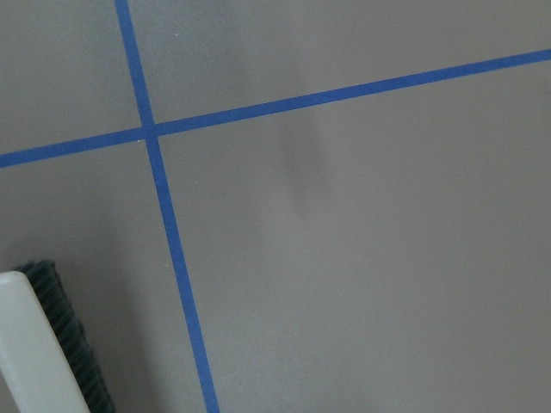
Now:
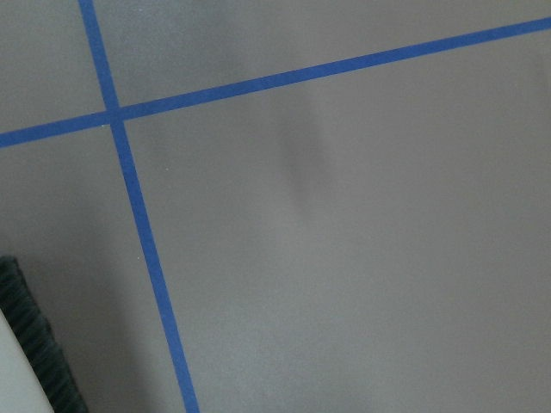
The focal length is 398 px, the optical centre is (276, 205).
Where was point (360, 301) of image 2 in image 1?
[375, 312]
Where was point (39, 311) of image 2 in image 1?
[73, 313]
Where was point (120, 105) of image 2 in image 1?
[155, 122]
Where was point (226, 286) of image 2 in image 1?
[249, 294]
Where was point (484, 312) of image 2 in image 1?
[493, 326]
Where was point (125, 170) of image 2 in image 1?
[157, 183]
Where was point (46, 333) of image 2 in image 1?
[80, 334]
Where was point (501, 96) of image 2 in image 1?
[511, 120]
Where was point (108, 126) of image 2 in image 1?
[143, 141]
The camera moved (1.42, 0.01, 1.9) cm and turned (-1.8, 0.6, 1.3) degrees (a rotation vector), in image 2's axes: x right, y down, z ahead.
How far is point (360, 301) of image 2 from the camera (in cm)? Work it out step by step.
Same point in image 1: (375, 312)
Lens distortion: small
With the camera's turn undone = (375, 312) rotated by (1.8, -0.6, -1.3) degrees = (372, 296)
Parallax in x = 372 − 360 = 12 px
Pixels from centre = 372 − 276 = 96 px
Depth = (focal length × move right − pixels from centre × move ahead) ÷ parallax = (398 × 1.42 − 96 × 1.9) ÷ 12 = (565.16 − 182.4) ÷ 12 = 382.76 ÷ 12 = 31.9 cm
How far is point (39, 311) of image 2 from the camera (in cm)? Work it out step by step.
Same point in image 1: (73, 313)
Lens distortion: small
With the camera's turn undone = (73, 313) rotated by (1.8, -0.6, -1.3) degrees = (72, 305)
Parallax in x = 72 − 39 = 33 px
Pixels from centre = 72 − 276 = -204 px
Depth = (focal length × move right − pixels from centre × move ahead) ÷ parallax = (398 × 1.42 − (-204) × 1.9) ÷ 33 = (565.16 − (-387.6)) ÷ 33 = 952.76 ÷ 33 = 28.9 cm
